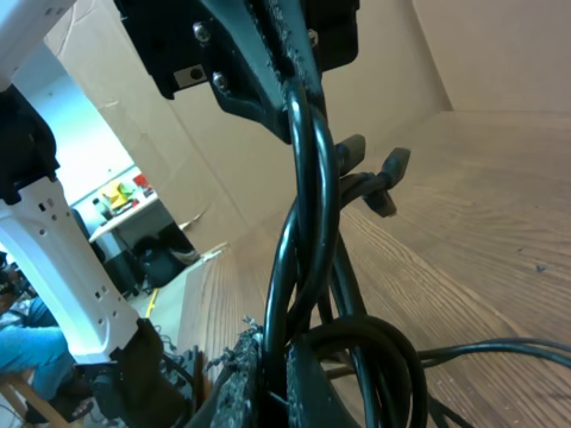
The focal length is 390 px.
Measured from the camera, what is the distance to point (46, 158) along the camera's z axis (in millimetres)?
357

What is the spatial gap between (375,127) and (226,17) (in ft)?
3.220

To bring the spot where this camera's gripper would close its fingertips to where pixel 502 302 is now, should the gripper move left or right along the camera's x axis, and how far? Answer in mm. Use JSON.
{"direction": "right", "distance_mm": 229}

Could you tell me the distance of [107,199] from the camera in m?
3.712

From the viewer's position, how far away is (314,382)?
0.068 m

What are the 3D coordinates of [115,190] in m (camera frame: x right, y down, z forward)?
(-1.629, -0.223, 3.698)

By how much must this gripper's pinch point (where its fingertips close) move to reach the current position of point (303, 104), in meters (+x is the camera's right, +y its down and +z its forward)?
(0.005, -0.064, 0.008)

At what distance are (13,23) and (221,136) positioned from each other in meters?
0.716

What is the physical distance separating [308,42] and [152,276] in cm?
378.0

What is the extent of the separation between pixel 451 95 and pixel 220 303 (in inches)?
30.32

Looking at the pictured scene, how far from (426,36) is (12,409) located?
2.197 metres

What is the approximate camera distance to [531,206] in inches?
20.04

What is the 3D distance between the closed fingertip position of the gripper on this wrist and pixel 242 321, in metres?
0.592

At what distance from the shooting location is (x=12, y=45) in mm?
272

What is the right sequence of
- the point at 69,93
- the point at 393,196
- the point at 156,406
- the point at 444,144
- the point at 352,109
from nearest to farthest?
1. the point at 156,406
2. the point at 393,196
3. the point at 444,144
4. the point at 352,109
5. the point at 69,93

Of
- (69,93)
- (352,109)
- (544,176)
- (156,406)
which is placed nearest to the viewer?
(156,406)

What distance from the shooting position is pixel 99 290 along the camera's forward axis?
0.396 metres

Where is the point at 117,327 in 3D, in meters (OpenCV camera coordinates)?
(-0.179, 0.121, 0.410)

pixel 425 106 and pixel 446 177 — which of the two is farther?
pixel 425 106

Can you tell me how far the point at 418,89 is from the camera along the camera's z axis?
1.047 meters

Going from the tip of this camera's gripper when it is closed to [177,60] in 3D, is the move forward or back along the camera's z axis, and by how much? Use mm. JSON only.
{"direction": "forward", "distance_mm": 80}

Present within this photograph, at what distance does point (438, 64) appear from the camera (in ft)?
3.203

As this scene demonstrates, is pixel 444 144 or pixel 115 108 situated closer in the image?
pixel 444 144

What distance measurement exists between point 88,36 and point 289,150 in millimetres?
531

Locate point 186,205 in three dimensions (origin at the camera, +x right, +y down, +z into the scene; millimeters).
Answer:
(-256, -23, 997)

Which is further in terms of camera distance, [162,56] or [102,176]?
[102,176]

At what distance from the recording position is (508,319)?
384 millimetres
